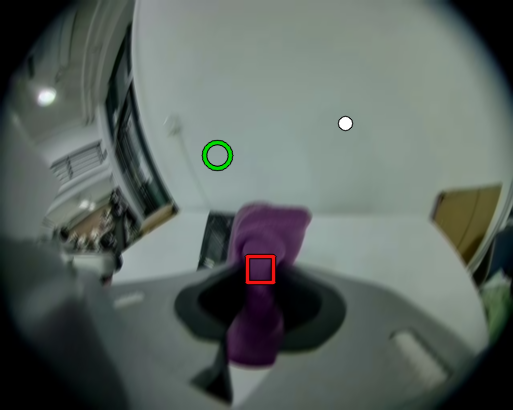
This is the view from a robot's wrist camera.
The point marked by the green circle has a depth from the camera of 49.5 cm.
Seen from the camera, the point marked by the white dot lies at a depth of 26.2 cm.
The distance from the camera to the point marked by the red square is 9.2 cm.
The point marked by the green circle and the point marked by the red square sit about 51.3 cm from each other.
